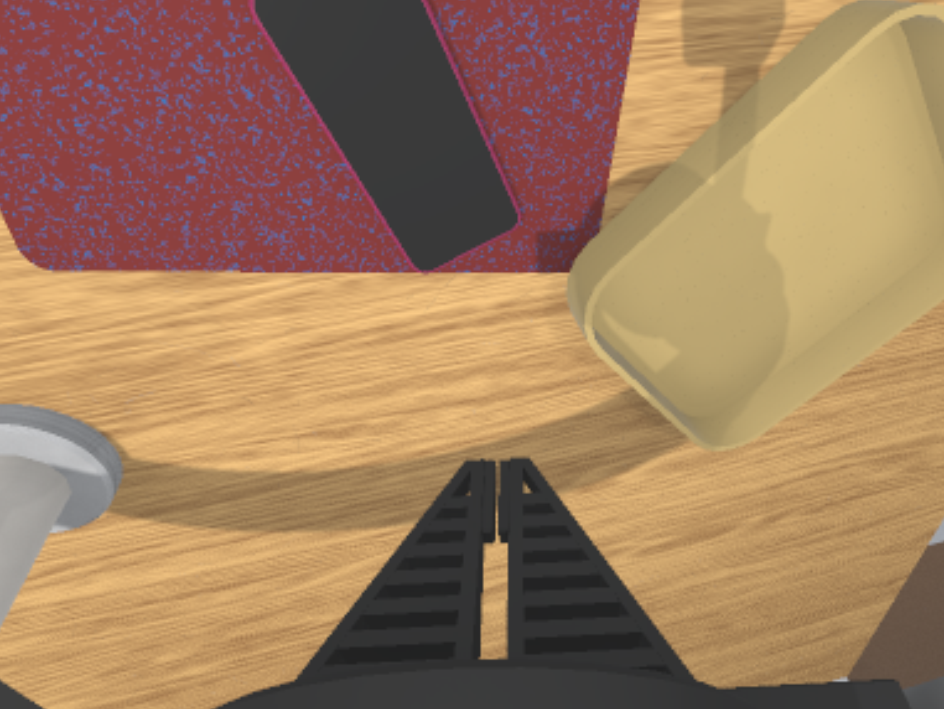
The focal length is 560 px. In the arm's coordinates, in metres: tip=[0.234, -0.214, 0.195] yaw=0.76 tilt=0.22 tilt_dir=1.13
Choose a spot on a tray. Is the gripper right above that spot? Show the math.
Tray: pixel (799, 226)
Going straight down, the gripper lands at: (422, 165)
Error right in the picture: about 0.236 m
Error up in the picture: about -0.064 m
Picture right, in the arm's axes = (cos(yaw), sin(yaw)) = (cos(0.76), sin(0.76)) = (0.725, 0.689)
Picture up, in the arm's axes = (-sin(yaw), cos(yaw)) = (-0.689, 0.725)
Move = error right * picture right + error up * picture up = 0.236 * (0.725, 0.689) + (-0.064) * (-0.689, 0.725) = (0.215, 0.116) m
Goal = tip + move = (0.234, -0.214) + (0.215, 0.116) = (0.449, -0.098) m
Length of the move = sqrt(0.215^2 + 0.116^2) = 0.244 m
Lined up (within 0.02 m)? 0.244 >= 0.02, so no
